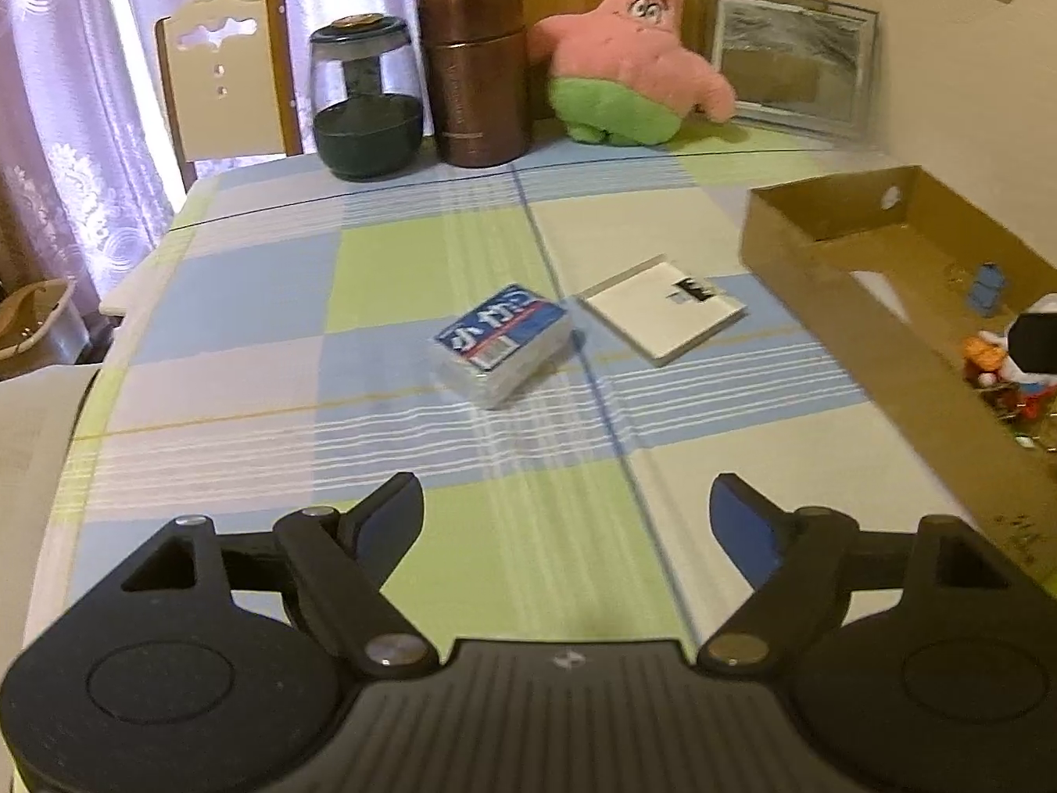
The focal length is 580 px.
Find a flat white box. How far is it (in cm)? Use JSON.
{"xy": [663, 309], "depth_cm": 40.6}
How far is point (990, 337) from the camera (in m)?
0.326
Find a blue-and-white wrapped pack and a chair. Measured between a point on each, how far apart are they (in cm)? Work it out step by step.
Blue-and-white wrapped pack: at (504, 345), depth: about 34.5 cm
Chair: at (226, 78), depth: about 100.0 cm
Gap across the image: about 89.1 cm
Depth gap = 100.0 - 34.5 = 65.5 cm
Straight-line distance = sqrt(gap across the image^2 + depth gap^2) = sqrt(89.1^2 + 65.5^2) = 110.6 cm
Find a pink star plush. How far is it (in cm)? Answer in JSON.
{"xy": [639, 55], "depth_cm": 52.9}
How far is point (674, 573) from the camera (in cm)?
26.3
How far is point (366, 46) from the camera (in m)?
0.488
